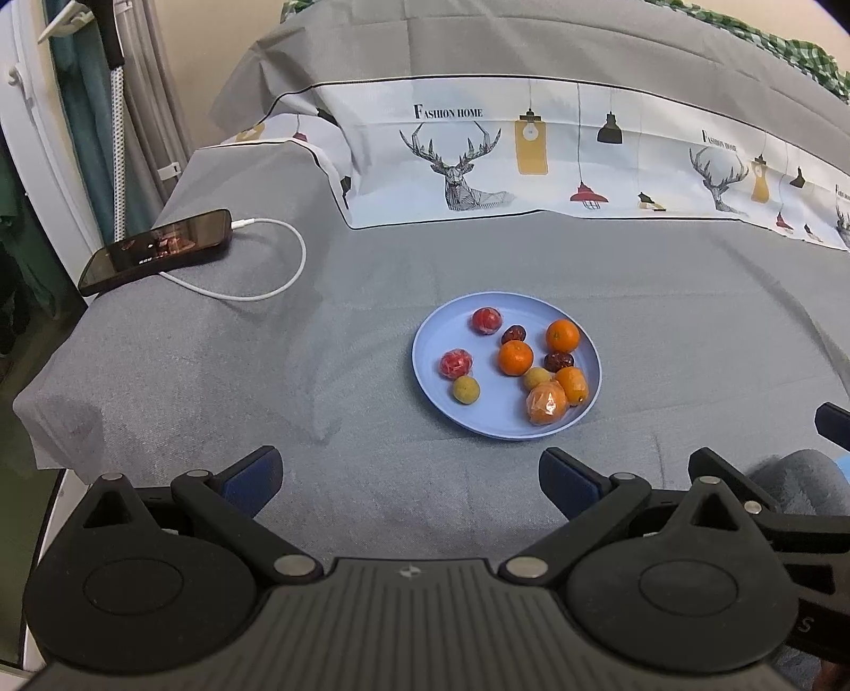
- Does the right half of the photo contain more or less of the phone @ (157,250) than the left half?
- Less.
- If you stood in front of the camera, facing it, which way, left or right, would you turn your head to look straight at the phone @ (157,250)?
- Right.
